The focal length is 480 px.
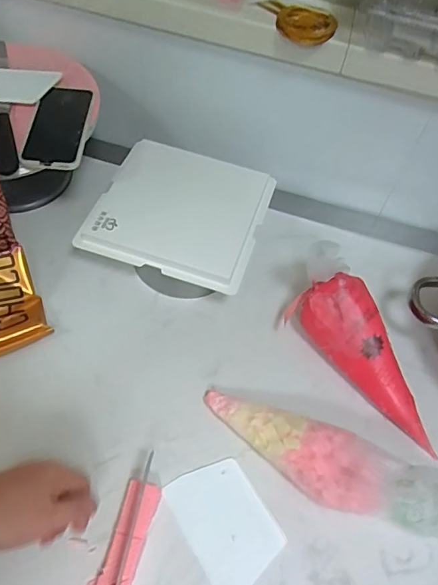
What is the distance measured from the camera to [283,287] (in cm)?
72.5

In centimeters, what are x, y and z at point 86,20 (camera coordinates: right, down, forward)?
(-20.3, -41.4, 72.8)

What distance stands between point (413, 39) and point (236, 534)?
0.631m

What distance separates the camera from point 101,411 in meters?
0.603

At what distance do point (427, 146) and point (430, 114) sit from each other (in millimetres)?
56

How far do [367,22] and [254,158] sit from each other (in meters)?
0.304

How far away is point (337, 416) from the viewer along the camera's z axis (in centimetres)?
63.5

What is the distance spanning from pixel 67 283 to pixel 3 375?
0.163m

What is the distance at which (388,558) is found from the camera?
52.8 cm

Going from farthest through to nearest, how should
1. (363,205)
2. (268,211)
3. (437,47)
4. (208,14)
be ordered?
(363,205)
(268,211)
(208,14)
(437,47)

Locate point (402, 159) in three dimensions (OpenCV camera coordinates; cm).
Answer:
(29.4, -21.3, 76.9)

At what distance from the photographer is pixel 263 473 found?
0.567m

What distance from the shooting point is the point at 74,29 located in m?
0.745

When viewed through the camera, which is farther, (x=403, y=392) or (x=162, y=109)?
(x=162, y=109)

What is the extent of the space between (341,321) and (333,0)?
452 millimetres

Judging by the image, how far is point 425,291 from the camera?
2.110 ft

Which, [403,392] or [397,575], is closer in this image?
[397,575]

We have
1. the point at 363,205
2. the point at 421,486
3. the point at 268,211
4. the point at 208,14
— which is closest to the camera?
the point at 421,486

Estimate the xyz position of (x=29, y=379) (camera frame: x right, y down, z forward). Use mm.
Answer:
(-246, 113, 618)

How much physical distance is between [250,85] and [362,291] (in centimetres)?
35.2

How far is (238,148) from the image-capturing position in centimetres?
85.8

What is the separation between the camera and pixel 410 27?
0.589 m

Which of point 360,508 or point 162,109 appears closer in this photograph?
point 360,508
